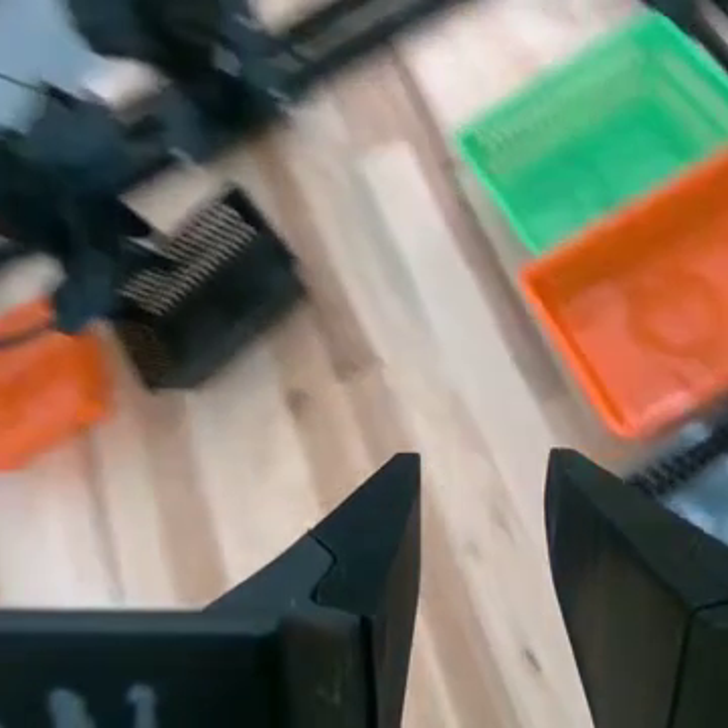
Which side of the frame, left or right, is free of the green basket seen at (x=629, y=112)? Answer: left
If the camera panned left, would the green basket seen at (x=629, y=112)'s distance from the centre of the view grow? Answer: yes
